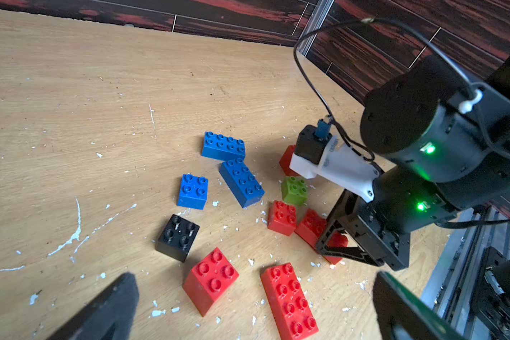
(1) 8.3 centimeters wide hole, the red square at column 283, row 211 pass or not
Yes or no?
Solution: yes
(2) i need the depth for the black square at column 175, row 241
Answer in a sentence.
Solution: The black square at column 175, row 241 sits about 23.2 centimeters away.
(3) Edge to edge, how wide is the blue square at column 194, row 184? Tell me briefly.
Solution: Just about 3.2 centimeters.
